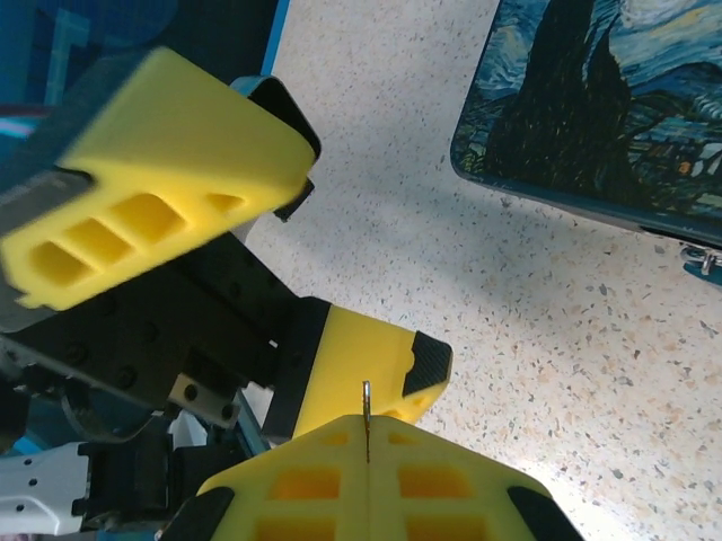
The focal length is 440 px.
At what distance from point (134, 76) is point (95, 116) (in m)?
0.011

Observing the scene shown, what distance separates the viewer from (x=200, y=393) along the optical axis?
16.1 centimetres

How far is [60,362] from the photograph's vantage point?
0.114 m

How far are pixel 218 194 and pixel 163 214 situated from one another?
0.014m

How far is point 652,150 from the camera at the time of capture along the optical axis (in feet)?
0.361

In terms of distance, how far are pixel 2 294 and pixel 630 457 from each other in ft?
0.679

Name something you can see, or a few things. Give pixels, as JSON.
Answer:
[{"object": "key", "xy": [367, 406]}]

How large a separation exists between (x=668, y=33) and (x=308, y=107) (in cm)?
40.2

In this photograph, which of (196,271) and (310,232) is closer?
(196,271)

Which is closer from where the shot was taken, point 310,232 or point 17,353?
point 17,353

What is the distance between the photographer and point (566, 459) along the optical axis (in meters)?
0.191

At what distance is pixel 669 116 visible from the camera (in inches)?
4.25

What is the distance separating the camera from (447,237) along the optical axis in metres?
0.272

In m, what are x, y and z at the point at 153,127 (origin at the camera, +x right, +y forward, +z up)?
(-0.036, 0.076, 0.026)

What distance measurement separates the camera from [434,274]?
0.904 feet

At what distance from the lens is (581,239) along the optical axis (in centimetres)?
20.0

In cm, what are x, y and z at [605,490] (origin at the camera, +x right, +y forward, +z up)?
(9.8, 17.6, -8.7)

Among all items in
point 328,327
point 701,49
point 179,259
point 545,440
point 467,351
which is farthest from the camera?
point 467,351
